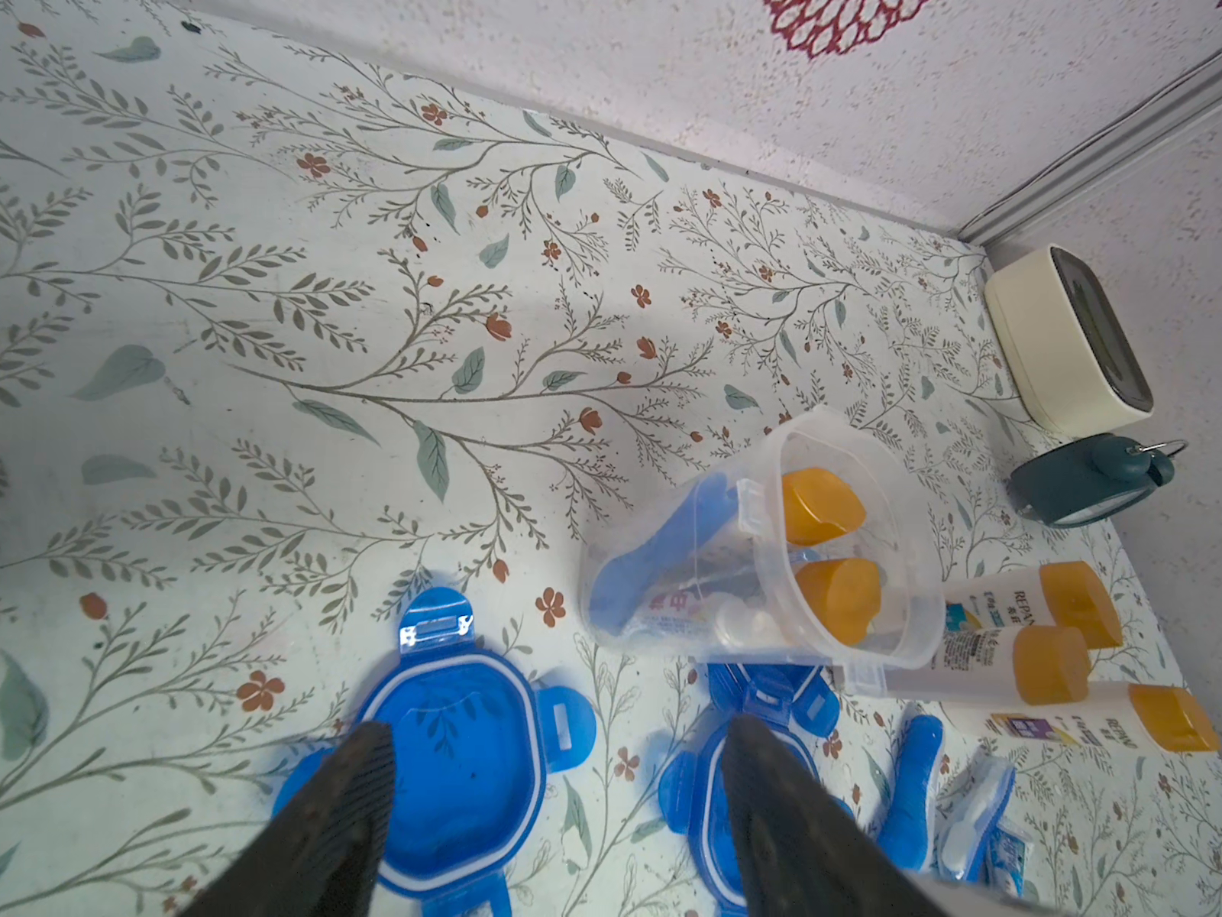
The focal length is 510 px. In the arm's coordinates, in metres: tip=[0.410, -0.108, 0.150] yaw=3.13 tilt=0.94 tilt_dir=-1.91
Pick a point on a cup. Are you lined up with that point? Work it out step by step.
Cup: pixel (763, 555)
Going straight down, the gripper lands at: (432, 712)
Offset right in the picture ≈ 0.068 m
Offset up in the picture ≈ 0.042 m
Picture right, in the arm's axes = (cos(yaw), sin(yaw)) = (cos(3.13), sin(3.13)) = (-1.000, 0.012)
Picture up, in the arm's axes = (-sin(yaw), cos(yaw)) = (-0.012, -1.000)
Move = offset right × picture right + offset up × picture up = 0.068 × (-1.000, 0.012) + 0.042 × (-0.012, -1.000) = (-0.069, -0.041) m
Target = tip + move = (0.410, -0.108) + (-0.069, -0.041) = (0.341, -0.149) m
Length of the move = √((-0.069)² + (-0.041)²) = 0.080 m
Lined up (within 0.02 m)? 0.080 ≥ 0.02, so no
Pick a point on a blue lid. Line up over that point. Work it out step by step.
Blue lid: pixel (461, 762)
Going straight down, the gripper lands at: (432, 712)
Offset right in the picture ≈ 0.014 m
Offset up in the picture ≈ -0.018 m
Picture right, in the arm's axes = (cos(yaw), sin(yaw)) = (cos(3.13), sin(3.13)) = (-1.000, 0.012)
Picture up, in the arm's axes = (-sin(yaw), cos(yaw)) = (-0.012, -1.000)
Move = offset right × picture right + offset up × picture up = 0.014 × (-1.000, 0.012) + (-0.018) × (-0.012, -1.000) = (-0.014, 0.018) m
Target = tip + move = (0.410, -0.108) + (-0.014, 0.018) = (0.396, -0.090) m
Length of the move = √((-0.014)² + 0.018²) = 0.023 m
Lined up before the move (within 0.02 m)? 0.023 ≥ 0.02, so no
